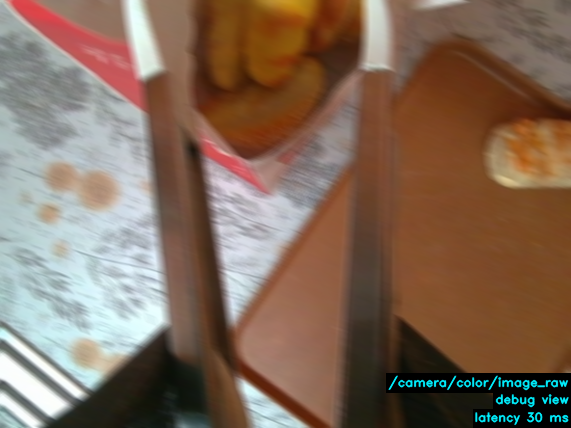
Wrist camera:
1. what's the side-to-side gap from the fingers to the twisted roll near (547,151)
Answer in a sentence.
The sideways correction needed to align the end effector with the twisted roll near (547,151) is 22.8 cm right.
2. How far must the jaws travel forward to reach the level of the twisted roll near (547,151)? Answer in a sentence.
Only counting the approach direction, the twisted roll near (547,151) is forward of the fingertip plane by 25.1 cm.
